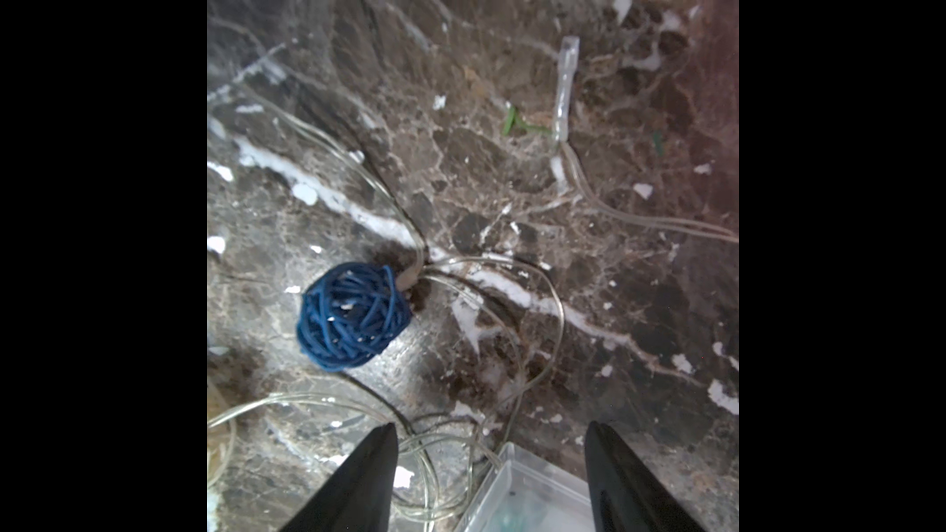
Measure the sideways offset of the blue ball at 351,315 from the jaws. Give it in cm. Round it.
left: 4cm
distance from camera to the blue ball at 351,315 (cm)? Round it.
8cm
